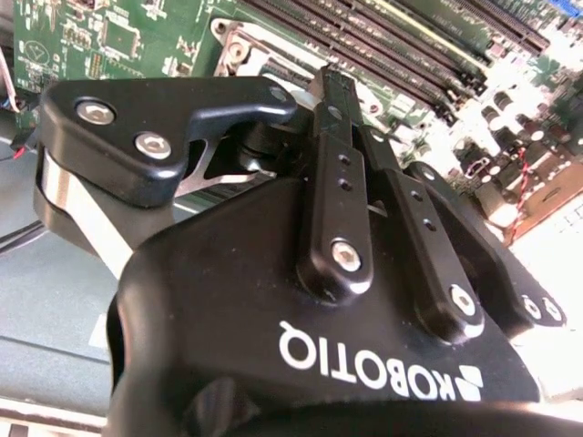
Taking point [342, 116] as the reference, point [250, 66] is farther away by 7.1 centimetres.
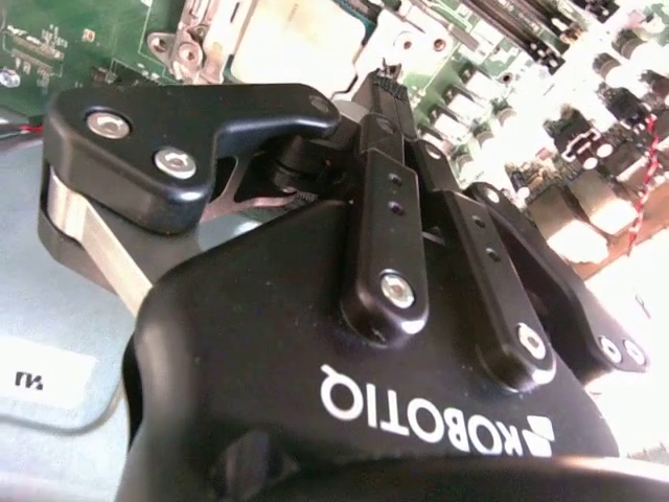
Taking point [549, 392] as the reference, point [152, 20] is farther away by 8.6 centimetres.
